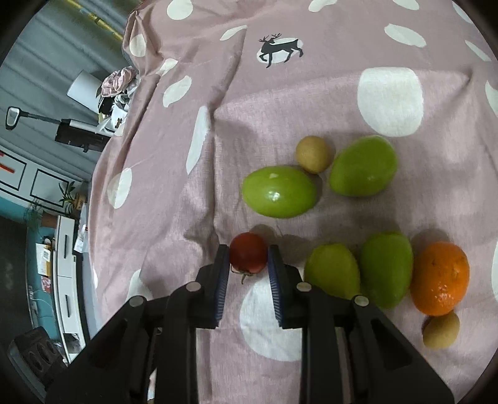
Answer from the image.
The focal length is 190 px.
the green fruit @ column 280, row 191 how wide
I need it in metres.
Maybe 0.033 m.
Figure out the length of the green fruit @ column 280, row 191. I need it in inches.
Around 2.0 in long.
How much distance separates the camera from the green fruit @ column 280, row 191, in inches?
About 4.4 in.
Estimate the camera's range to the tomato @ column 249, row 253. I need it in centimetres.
I'd estimate 11.9 cm.
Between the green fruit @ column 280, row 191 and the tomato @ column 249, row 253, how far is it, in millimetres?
Approximately 44 mm.
